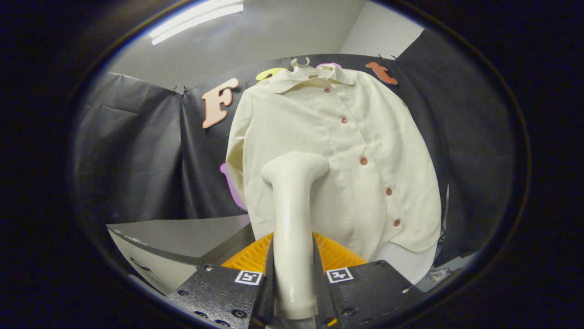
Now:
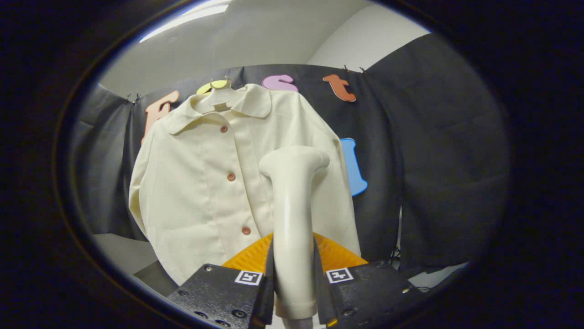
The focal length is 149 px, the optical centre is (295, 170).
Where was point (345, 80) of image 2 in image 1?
[383, 66]
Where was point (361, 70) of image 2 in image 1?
[393, 58]
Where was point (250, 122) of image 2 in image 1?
[345, 88]
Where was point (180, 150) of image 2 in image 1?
[291, 104]
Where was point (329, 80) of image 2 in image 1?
[370, 66]
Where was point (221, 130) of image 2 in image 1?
[326, 91]
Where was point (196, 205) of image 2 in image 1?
[319, 144]
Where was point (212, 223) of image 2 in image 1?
[336, 158]
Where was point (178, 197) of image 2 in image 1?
[297, 138]
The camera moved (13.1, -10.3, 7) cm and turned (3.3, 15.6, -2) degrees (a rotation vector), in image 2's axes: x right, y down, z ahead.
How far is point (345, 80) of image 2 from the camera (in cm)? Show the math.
Match in image 1: (383, 66)
Lens distortion: too large to triangulate
Depth by eye ≈ 85.3 cm
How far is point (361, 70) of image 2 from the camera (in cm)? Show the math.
Match in image 1: (393, 58)
Lens distortion: too large to triangulate
Depth by eye ≈ 99.1 cm
